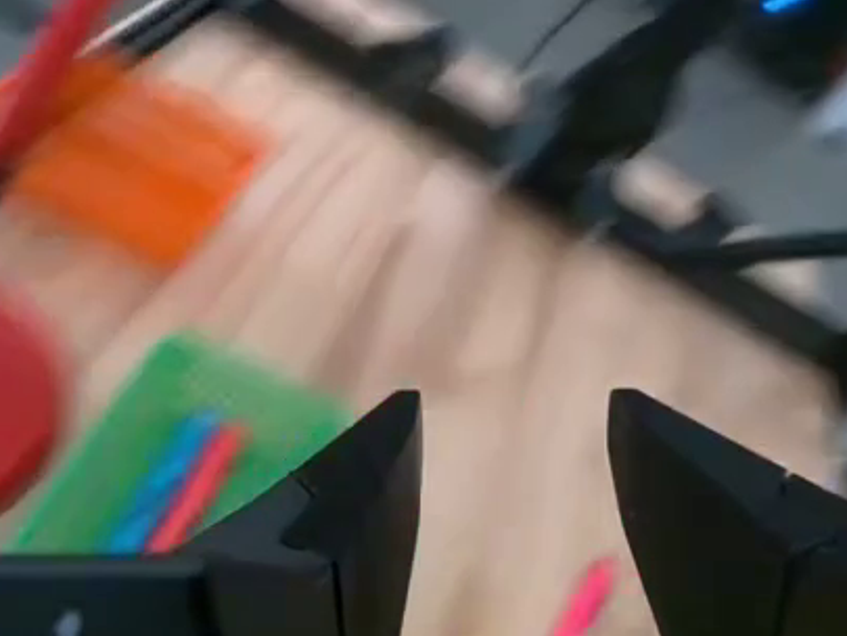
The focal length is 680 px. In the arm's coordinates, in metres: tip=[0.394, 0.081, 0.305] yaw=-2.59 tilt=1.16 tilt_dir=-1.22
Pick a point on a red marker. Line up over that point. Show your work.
Red marker: pixel (195, 488)
Going straight down, the gripper lands: below the picture
Offset right in the picture ≈ -0.041 m
Offset up in the picture ≈ 0.119 m
Picture right, in the arm's axes = (cos(yaw), sin(yaw)) = (cos(-2.59), sin(-2.59)) = (-0.852, -0.524)
Picture up, in the arm's axes = (-sin(yaw), cos(yaw)) = (0.524, -0.852)
Move = offset right × picture right + offset up × picture up = -0.041 × (-0.852, -0.524) + 0.119 × (0.524, -0.852) = (0.097, -0.080) m
New position = tip + move = (0.394, 0.081) + (0.097, -0.080) = (0.491, 0.001) m
Distance to move = √(0.097² + (-0.080)²) = 0.126 m
Lined up before the move (within 0.02 m)? 0.126 ≥ 0.02, so no
